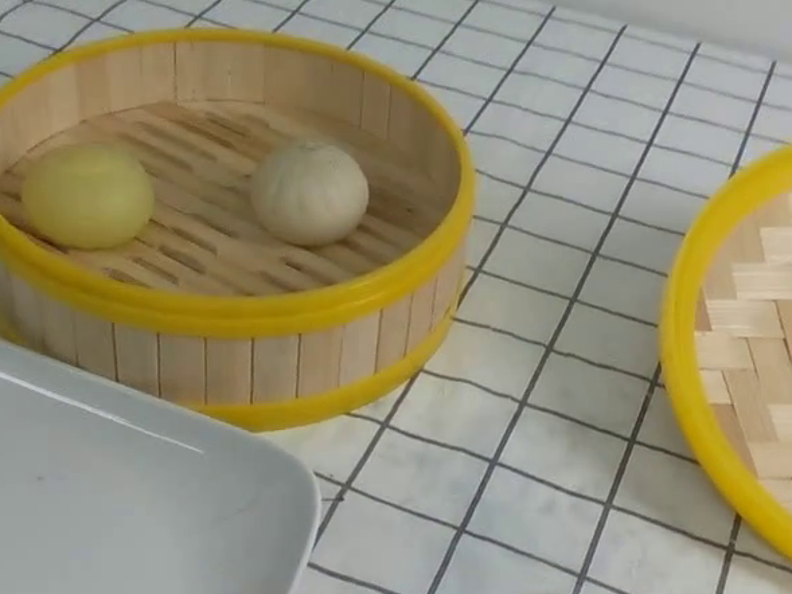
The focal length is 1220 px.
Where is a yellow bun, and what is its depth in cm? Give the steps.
Location: (86, 182)
Edges: (22, 196), (153, 196)
Span in the image = 153 - 22 = 131 px
Actual span: about 5.6 cm
Depth = focal length * actual span / span in the image = 1220 * 5.6 / 131 = 52.2 cm
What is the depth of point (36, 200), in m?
0.524
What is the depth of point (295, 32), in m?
0.764
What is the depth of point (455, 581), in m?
0.446
